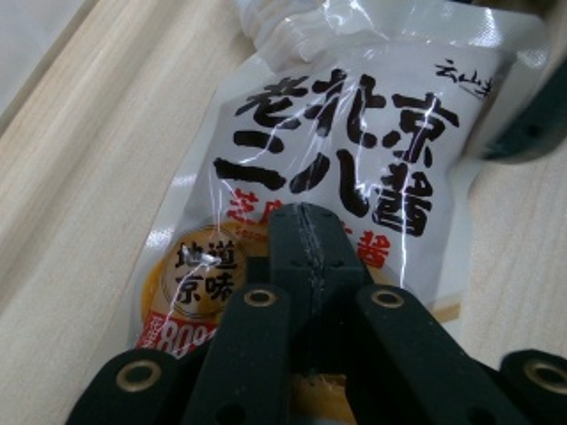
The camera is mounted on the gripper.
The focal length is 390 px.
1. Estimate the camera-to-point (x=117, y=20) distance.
13.6 cm
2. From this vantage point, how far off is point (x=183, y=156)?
12.1 cm
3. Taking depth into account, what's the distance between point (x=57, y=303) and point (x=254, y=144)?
7.1 cm
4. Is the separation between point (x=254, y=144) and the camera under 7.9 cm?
No
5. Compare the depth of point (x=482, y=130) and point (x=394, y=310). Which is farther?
Point (x=482, y=130)
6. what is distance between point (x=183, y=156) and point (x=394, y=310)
8.4 cm
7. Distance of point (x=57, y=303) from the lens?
10.5 cm
